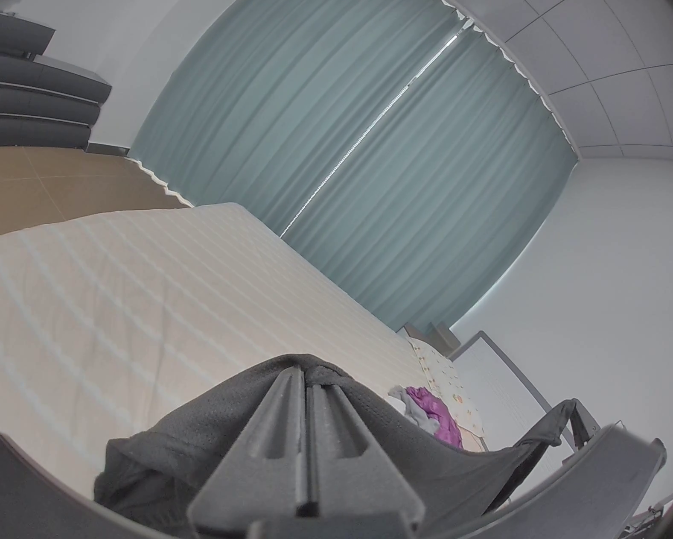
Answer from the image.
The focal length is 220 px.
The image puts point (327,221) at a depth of five feet.
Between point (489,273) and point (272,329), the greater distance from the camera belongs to point (489,273).
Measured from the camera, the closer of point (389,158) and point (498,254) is point (389,158).
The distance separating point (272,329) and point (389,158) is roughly five feet.
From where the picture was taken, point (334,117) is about four feet away.
